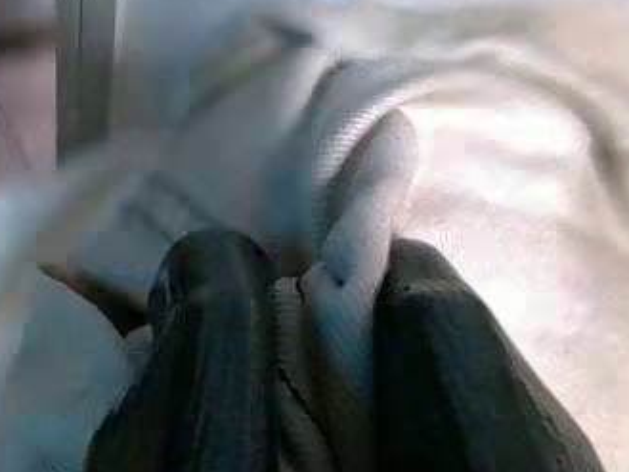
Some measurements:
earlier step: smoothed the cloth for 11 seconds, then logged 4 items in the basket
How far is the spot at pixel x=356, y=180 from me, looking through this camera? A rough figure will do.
4 in
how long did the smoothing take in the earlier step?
it took 11 seconds.
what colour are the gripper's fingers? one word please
black
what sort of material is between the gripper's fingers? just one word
fabric
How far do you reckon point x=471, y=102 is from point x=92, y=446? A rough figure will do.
3 in
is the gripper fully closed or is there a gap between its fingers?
it's partly open, with a gap between the two fingers.
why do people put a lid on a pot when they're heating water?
it keeps the heat in so the water boils faster.
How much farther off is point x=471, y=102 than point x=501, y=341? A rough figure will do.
2 in
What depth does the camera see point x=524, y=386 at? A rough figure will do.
3 in
